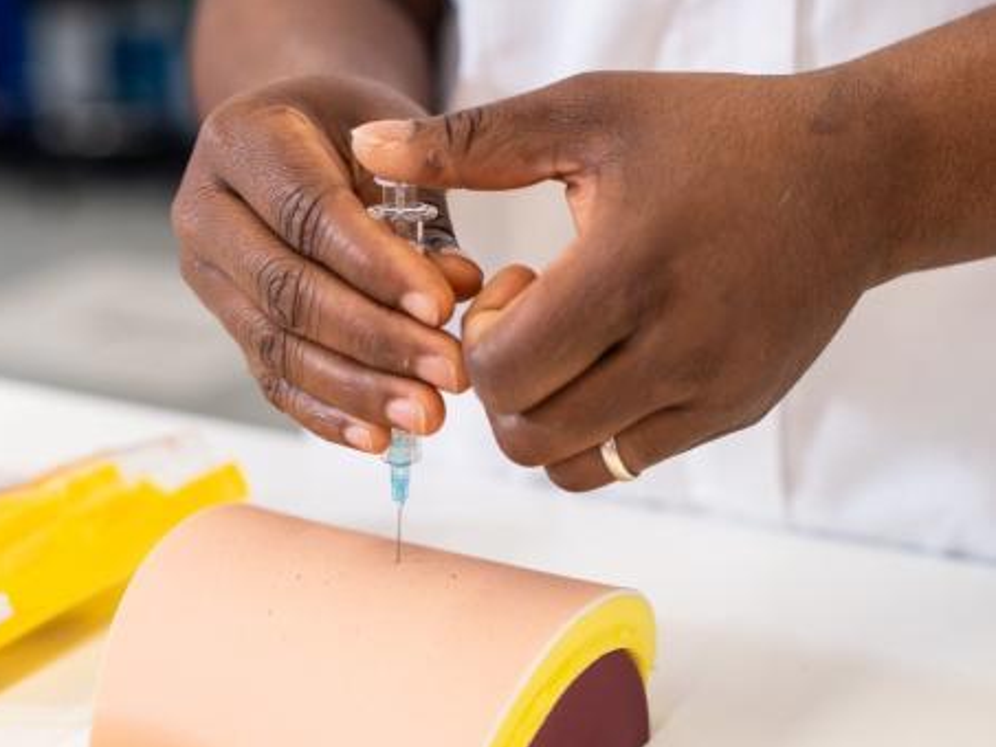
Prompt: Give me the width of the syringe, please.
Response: 2.0 centimeters

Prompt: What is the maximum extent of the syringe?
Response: 12.0 centimeters

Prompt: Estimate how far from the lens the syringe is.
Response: 80.6 centimeters

